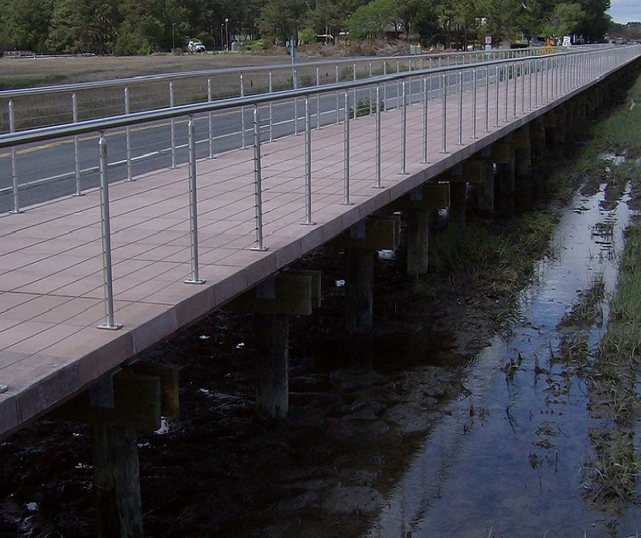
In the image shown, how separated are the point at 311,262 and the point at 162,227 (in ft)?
21.9

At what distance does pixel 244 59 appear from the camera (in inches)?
2544

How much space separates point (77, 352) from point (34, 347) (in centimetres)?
25

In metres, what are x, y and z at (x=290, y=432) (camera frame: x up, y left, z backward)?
(-1.36, 0.25, -8.90)

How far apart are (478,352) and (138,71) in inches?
1482

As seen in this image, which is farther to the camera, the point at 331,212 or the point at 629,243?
the point at 629,243

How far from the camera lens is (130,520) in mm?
6588

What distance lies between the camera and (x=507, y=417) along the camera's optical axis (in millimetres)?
9302

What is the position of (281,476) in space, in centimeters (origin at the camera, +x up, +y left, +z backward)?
(-155, 29, -803)

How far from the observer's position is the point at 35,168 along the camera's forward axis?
16474 mm

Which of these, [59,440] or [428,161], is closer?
[59,440]

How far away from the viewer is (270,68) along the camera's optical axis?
16.8 metres

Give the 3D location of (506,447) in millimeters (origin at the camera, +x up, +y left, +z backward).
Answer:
(-1442, -1501, -8618)

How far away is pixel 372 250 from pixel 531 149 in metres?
14.6

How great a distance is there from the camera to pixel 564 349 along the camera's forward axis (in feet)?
36.0

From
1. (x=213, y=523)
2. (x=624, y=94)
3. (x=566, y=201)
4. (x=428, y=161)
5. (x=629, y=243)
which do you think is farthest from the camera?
(x=624, y=94)

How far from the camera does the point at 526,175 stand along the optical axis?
76.6 feet

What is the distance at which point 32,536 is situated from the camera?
7.06 m

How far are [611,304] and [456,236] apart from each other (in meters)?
3.91

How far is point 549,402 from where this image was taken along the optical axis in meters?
9.58

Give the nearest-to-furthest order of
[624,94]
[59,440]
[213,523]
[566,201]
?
1. [213,523]
2. [59,440]
3. [566,201]
4. [624,94]

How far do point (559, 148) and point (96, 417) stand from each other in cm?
2399

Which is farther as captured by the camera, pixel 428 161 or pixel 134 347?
pixel 428 161
